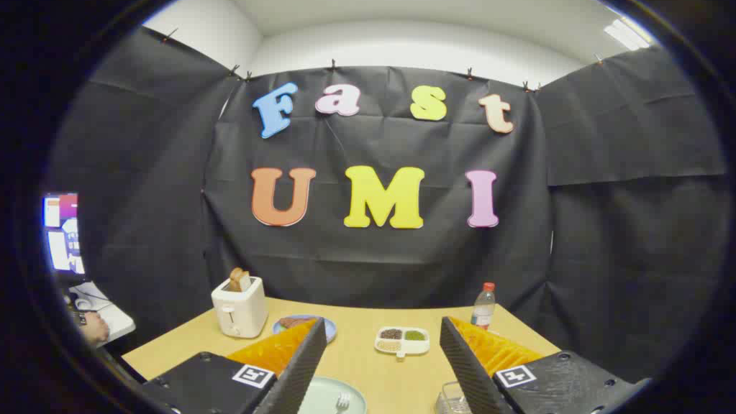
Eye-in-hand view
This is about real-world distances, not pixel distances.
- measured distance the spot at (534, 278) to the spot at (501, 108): 104.7 cm
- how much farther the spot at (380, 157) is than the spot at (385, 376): 63.4 cm
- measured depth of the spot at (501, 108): 100.1 cm
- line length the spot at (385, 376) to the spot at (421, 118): 118.1 cm
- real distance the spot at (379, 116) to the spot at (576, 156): 98.8 cm
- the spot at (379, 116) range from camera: 105.6 cm
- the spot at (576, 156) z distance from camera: 71.4 cm
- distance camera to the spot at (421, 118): 104.7 cm
